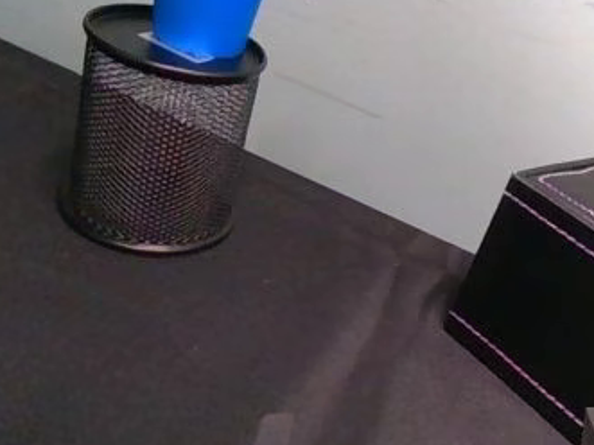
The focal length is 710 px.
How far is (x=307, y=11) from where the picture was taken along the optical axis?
693 millimetres

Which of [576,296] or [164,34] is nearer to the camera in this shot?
[576,296]

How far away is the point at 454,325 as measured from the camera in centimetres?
35.4

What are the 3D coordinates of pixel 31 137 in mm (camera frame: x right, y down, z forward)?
(-148, -49, 419)

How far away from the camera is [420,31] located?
2.127 ft

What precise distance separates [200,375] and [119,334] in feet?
0.128

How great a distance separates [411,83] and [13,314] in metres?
0.466

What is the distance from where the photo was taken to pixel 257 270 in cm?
36.4

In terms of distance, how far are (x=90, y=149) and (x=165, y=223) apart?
0.048m

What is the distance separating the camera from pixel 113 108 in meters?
0.323

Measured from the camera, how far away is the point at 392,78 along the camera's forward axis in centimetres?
68.0

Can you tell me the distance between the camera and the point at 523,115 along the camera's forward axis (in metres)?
0.634

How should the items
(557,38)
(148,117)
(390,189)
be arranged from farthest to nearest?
1. (390,189)
2. (557,38)
3. (148,117)

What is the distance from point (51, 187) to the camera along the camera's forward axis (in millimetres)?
384

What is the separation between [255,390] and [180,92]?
0.428 feet

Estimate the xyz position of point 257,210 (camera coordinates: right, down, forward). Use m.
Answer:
(-0.021, -0.007, 0.411)

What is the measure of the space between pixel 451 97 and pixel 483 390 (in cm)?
39.3

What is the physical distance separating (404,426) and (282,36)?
0.505 meters

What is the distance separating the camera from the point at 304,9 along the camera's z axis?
0.694m

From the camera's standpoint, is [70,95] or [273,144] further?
[273,144]

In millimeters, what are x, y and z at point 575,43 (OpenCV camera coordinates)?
(242, -156, 588)

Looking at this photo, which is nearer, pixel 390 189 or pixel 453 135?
pixel 453 135

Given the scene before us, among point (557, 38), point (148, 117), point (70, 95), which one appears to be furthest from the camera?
point (557, 38)
